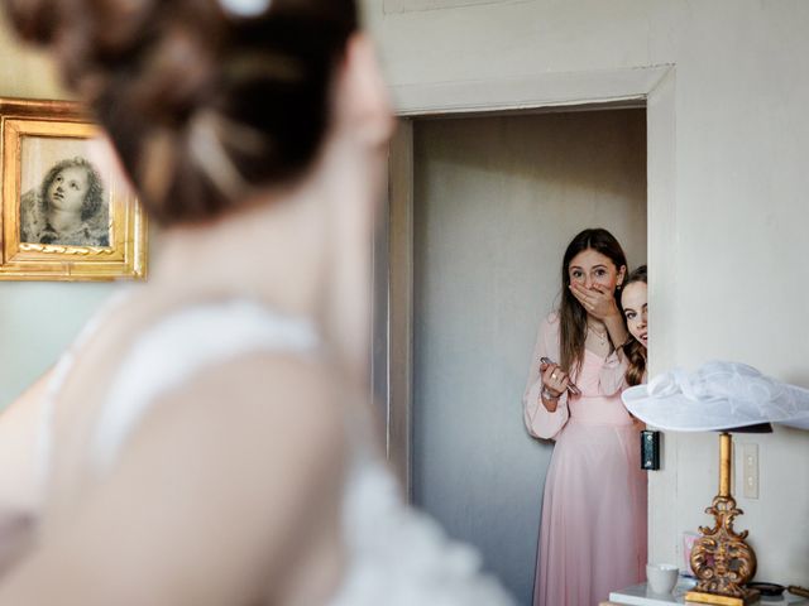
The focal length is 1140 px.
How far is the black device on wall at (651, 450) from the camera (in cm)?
287.9
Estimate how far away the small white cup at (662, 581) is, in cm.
265.8
